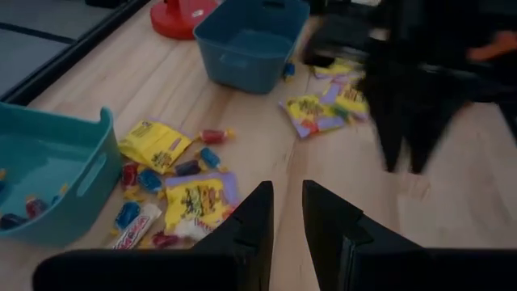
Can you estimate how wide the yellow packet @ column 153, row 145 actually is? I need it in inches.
~2.9 inches

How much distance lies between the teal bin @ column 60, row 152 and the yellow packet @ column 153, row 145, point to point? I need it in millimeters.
~115 millimeters

